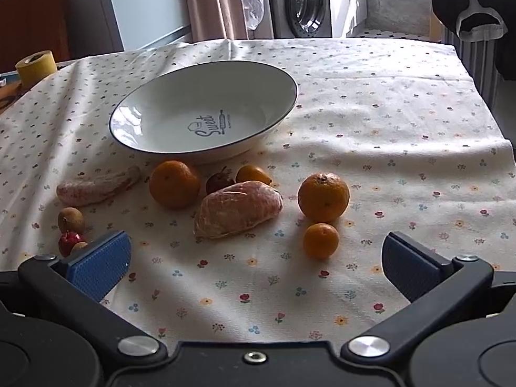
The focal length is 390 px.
### With a horizontal ruler's zero at the left edge of the photo, which has the larger reading, the long wrapped segment or the dark fruit at (219,182)? Return JSON.
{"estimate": "the dark fruit"}

### Suppose the dark fruit at (219,182) slid a tiny bit right within the picture. Would its on-screen distance from the long wrapped segment grow? Return JSON.
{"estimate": "yes"}

### If the camera panned right, would the white bowl at (139,129)'s distance from the centre of the view grow? Return JSON.
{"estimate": "yes"}

### If one arm comes in from the left edge of the photo and another from the right, which arm is farther from the white bowl at (139,129), right or left? Return JSON.
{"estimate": "right"}

